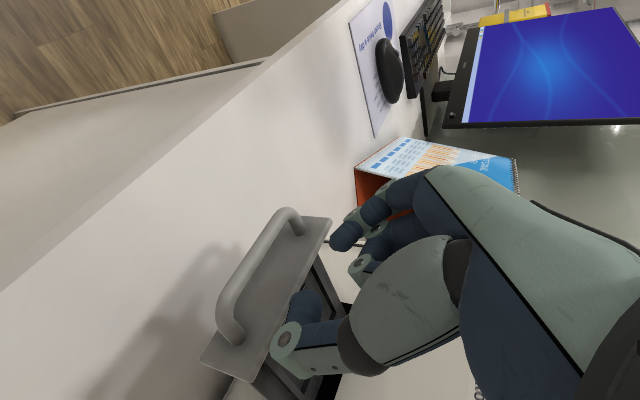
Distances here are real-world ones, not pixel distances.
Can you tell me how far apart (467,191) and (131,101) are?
0.55 meters

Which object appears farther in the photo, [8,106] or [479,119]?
[8,106]

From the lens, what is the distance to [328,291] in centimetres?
23.2

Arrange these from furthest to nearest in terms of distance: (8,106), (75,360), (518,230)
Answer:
(8,106)
(75,360)
(518,230)

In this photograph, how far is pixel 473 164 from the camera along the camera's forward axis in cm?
53.1

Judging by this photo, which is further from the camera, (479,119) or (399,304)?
(479,119)

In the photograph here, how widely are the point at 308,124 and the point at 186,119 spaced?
0.13 meters

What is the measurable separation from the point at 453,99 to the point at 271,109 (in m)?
0.56

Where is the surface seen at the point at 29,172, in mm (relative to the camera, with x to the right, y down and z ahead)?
(-333, -32, 368)

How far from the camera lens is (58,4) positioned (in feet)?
2.91

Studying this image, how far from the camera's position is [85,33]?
3.111 ft

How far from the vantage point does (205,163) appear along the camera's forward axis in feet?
0.75

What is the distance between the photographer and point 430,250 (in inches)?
3.10

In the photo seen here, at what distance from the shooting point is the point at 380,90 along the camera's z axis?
21.49 inches

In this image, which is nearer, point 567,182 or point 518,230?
point 518,230

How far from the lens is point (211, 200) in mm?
236

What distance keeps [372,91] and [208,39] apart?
1.11 m

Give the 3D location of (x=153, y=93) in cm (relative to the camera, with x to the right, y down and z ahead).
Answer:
(-25.6, -16.4, 49.4)

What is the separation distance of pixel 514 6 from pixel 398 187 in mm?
1917

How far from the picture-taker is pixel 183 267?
0.713 ft

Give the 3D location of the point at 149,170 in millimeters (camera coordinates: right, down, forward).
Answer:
(-103, -18, 193)

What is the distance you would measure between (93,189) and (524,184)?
0.74m

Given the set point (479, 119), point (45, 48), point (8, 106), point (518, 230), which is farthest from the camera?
point (45, 48)
